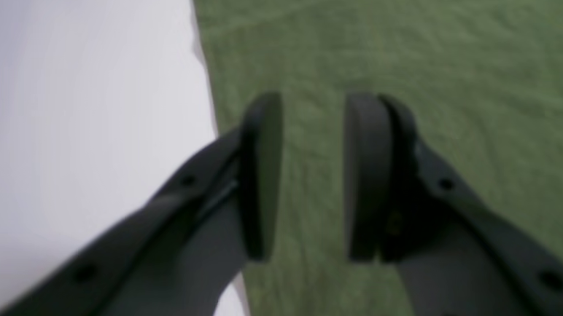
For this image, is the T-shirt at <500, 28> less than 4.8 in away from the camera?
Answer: no
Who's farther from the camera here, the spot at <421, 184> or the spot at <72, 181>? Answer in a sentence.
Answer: Comparing the spot at <72, 181> and the spot at <421, 184>, the more distant object is the spot at <72, 181>.
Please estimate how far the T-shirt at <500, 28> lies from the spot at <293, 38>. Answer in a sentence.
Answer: The segment joining the T-shirt at <500, 28> and the spot at <293, 38> has a length of 6.1 in.
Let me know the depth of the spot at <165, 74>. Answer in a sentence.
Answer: Along the camera's viewing axis, the spot at <165, 74> is 13.5 in out.
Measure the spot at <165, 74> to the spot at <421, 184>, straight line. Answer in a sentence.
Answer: Going straight from the spot at <165, 74> to the spot at <421, 184> covers 11.7 in.
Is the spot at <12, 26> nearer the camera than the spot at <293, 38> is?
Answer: no
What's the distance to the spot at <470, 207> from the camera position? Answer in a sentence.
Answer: From the viewpoint of this photo, the spot at <470, 207> is 2.9 in away.
